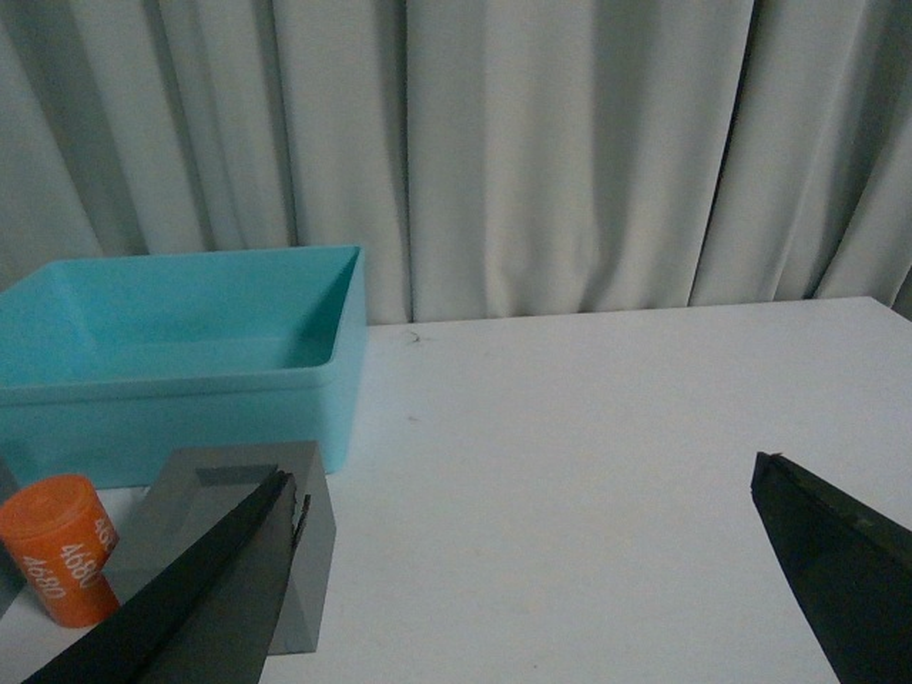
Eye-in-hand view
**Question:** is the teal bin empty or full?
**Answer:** looks empty from here

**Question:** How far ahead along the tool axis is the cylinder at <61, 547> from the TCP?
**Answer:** About 13.5 centimeters.

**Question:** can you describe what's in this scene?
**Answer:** a white table stands in front of pale grey curtains, with a teal bin at the left. near the bin are a grey block with a recess in its face and an orange cylinder with white numbers on it, plus part of another grey object at the left edge. dark gripper fingers poke in from the bottom left and the right, and the rest of the table is mostly clear.

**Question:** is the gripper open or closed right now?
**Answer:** open, fingers wide apart

